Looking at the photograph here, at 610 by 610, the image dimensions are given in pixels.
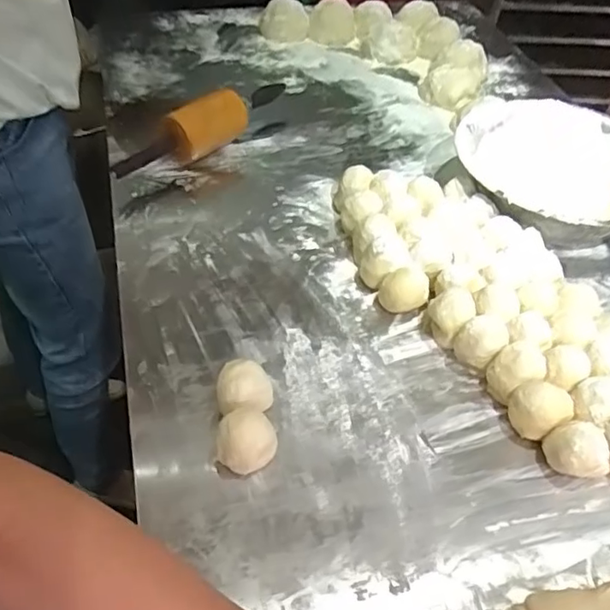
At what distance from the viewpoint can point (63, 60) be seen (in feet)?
2.748

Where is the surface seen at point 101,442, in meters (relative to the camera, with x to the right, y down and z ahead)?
(-0.392, 0.266, 1.066)

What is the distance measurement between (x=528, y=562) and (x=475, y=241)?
1.231 feet

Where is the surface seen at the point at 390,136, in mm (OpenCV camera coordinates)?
(134, -260, 960)

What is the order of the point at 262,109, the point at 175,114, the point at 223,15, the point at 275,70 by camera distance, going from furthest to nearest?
the point at 223,15
the point at 275,70
the point at 262,109
the point at 175,114

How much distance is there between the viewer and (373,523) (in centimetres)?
48.6

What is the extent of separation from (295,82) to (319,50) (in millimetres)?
134

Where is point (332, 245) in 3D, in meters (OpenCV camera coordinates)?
(0.034, -0.072, 0.757)

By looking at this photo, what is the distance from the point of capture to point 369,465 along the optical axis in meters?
0.526

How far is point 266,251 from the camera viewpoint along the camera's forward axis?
0.740 m

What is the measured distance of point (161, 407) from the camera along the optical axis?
564 mm

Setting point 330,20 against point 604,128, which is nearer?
point 604,128

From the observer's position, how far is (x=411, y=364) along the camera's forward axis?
0.622 meters

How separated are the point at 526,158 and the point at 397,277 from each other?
35.5 centimetres

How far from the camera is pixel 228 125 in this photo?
2.896ft

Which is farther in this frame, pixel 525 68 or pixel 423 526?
pixel 525 68

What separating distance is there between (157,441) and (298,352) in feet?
0.582

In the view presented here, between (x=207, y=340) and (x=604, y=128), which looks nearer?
(x=207, y=340)

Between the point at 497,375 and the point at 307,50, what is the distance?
31.99 inches

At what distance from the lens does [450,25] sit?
118.1 cm

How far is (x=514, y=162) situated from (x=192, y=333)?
1.803 feet

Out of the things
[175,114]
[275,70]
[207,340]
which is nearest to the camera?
[207,340]

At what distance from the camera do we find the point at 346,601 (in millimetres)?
437
